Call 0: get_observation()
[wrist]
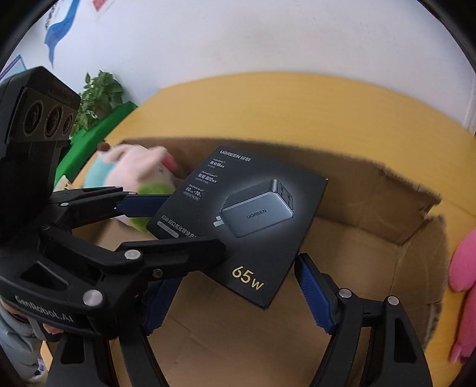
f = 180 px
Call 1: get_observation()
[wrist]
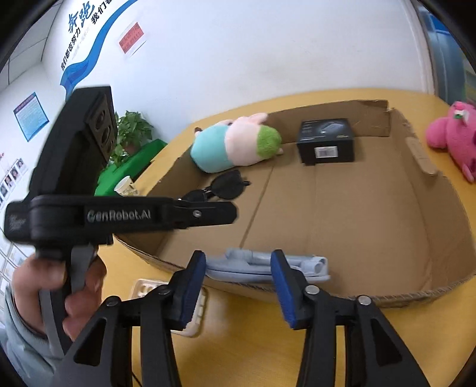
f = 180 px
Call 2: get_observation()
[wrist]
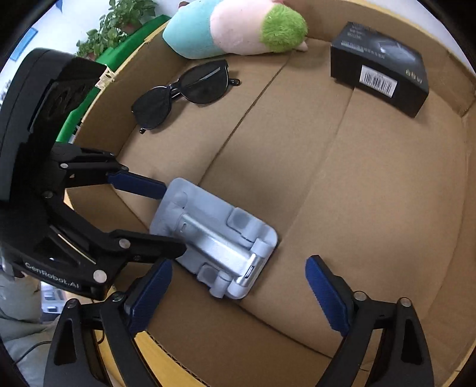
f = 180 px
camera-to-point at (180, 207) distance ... 145 millimetres
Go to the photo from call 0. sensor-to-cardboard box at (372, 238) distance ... 144 millimetres
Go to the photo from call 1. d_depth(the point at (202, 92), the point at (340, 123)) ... 557 millimetres
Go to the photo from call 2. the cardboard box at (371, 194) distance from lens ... 114 millimetres
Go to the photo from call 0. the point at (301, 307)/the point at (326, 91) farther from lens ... the point at (326, 91)
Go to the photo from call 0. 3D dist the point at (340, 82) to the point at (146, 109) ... 676 millimetres
